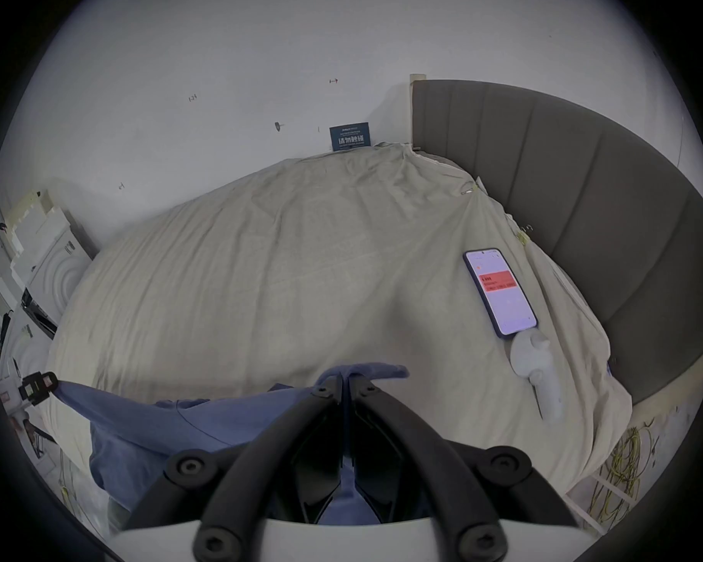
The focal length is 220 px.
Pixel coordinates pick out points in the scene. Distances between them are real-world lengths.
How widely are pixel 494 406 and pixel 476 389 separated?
0.034 metres

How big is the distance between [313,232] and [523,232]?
1.405ft

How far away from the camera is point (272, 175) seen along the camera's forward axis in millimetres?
749

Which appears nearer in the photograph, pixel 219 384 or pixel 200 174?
pixel 219 384

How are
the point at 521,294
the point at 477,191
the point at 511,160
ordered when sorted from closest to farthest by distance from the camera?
the point at 521,294 < the point at 511,160 < the point at 477,191

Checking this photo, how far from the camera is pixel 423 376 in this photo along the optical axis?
0.800ft

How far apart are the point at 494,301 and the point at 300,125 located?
0.976 metres

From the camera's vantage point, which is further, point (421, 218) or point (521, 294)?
point (421, 218)

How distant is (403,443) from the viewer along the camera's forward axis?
53mm

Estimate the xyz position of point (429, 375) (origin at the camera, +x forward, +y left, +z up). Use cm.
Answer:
(24.4, -9.7, -11.7)

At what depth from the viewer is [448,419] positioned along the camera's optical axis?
20.6 cm

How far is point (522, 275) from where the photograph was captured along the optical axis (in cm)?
30.2

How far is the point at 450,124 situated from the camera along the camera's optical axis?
0.500 m

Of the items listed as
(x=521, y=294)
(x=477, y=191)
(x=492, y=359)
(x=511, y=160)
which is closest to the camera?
(x=492, y=359)

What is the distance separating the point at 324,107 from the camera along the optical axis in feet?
2.453

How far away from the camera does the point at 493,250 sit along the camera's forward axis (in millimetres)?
342

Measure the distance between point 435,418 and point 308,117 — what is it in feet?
3.515

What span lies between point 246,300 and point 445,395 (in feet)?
1.121

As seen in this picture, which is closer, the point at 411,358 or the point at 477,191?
the point at 411,358

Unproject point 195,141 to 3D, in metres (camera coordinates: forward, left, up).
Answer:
(0.699, 0.715, 0.642)

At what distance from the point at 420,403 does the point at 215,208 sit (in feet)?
2.665

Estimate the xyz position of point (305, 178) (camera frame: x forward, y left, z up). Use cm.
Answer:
(66.4, 15.3, 33.8)

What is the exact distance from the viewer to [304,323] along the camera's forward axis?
31.3 centimetres
